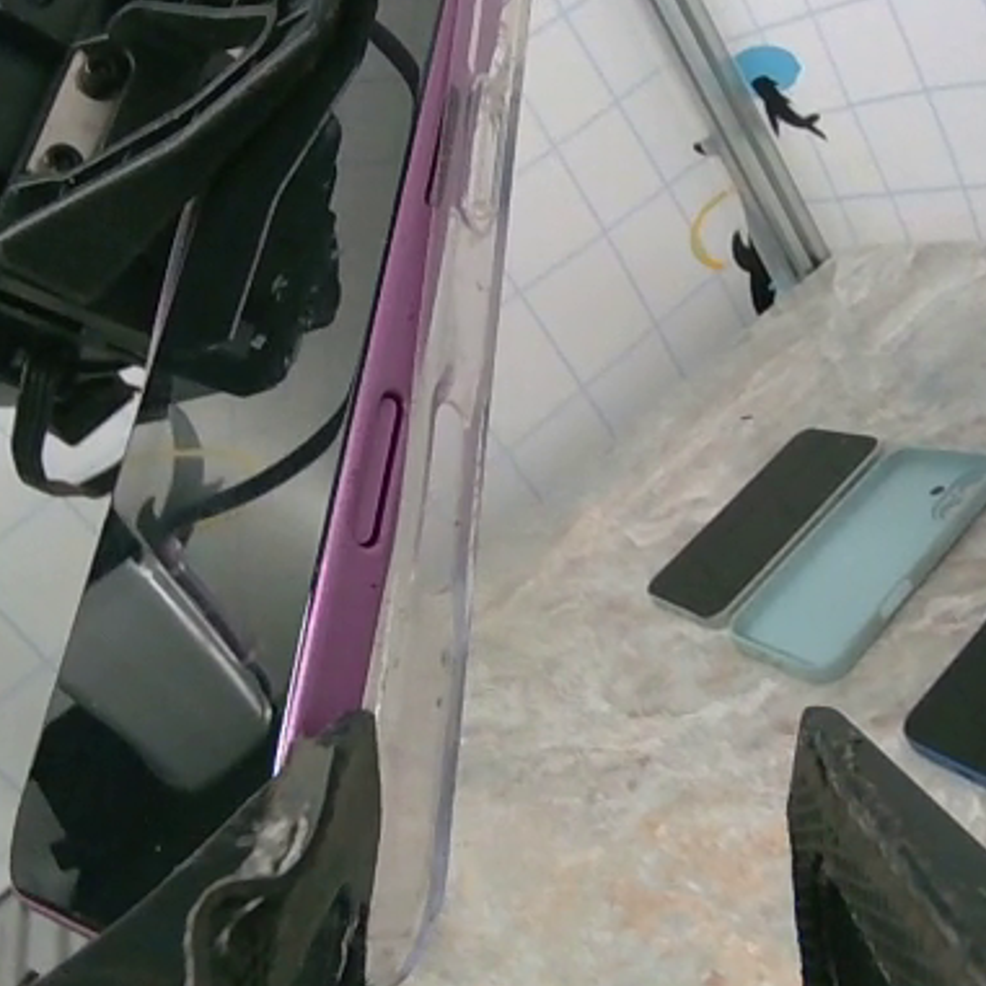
Question: If the right half of the photo were blacked out, could you still see the purple phone located at <278, 588>?
Answer: yes

Question: Dragging the purple phone located at <278, 588> to the left in the image: away from the centre or toward the centre?
Answer: away from the centre

Question: Measuring x from the photo's centre, increasing to the left, is the light blue case located at <842, 586>'s horizontal error positive or negative?
Answer: negative

